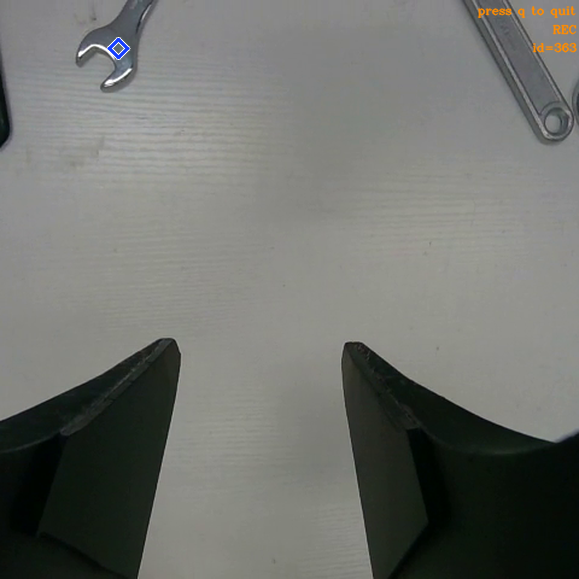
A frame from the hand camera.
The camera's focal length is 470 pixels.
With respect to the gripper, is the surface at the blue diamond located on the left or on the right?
left
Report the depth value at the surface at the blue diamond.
11.5 in
